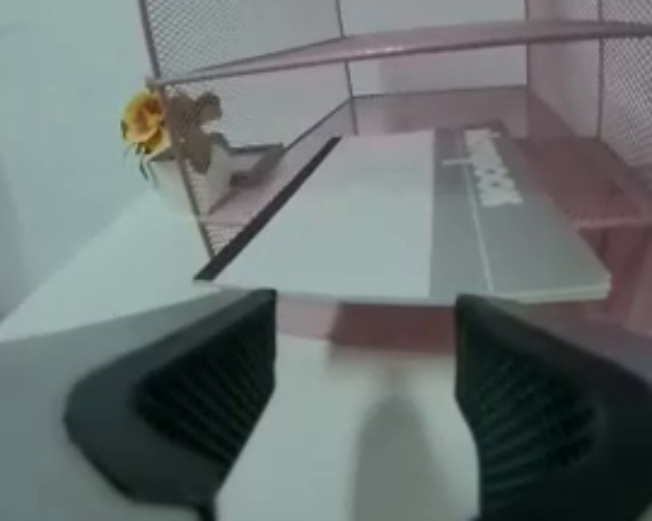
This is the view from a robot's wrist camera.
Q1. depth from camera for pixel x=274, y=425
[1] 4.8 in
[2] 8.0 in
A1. 2

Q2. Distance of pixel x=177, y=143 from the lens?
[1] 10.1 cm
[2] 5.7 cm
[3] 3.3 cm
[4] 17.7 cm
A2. 4

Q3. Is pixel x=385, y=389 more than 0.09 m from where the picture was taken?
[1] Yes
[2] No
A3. 1

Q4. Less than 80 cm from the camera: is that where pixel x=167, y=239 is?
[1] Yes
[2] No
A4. 1

